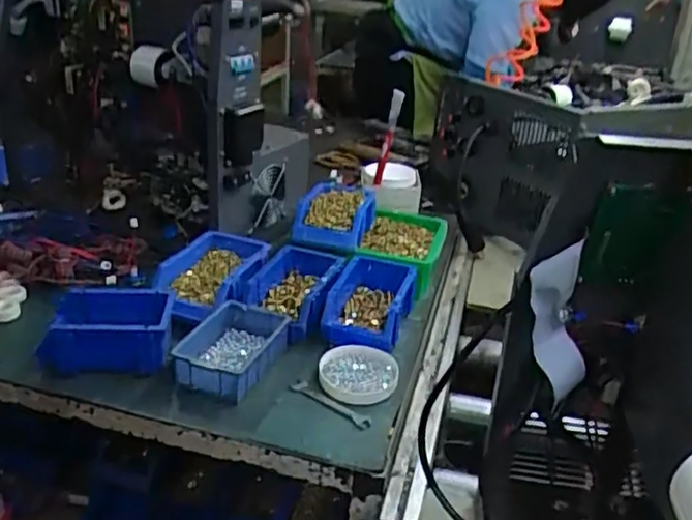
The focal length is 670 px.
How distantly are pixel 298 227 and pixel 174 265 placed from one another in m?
0.217

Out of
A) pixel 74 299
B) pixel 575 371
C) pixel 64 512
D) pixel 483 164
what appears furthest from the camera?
pixel 483 164

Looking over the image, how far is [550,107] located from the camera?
1236 mm

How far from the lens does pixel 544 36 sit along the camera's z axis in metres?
2.177

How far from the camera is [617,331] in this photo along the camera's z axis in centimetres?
61.0

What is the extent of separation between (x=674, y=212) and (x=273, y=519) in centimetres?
87.0

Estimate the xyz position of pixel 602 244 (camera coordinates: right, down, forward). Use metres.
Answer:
(0.214, -0.013, 0.556)

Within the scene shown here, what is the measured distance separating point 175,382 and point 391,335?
298 mm

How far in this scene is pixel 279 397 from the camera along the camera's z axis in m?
0.835

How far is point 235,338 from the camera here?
93.2 cm

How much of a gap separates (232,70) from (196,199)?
0.239 metres

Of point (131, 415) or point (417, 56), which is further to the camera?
point (417, 56)

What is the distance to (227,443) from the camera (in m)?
0.775

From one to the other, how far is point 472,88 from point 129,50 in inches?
26.59

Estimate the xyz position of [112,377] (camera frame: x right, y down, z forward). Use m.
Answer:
(-0.298, 0.150, 0.848)

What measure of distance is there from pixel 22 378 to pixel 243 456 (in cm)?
29.1

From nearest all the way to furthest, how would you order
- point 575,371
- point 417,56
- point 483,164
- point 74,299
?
point 575,371, point 74,299, point 483,164, point 417,56

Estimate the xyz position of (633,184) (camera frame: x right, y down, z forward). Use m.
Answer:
(0.225, -0.059, 0.520)

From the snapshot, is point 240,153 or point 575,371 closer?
point 575,371

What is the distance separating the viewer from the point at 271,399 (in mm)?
831

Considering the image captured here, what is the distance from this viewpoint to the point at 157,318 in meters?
0.844

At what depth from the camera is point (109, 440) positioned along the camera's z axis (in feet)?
3.843

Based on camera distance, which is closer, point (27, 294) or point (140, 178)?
point (27, 294)
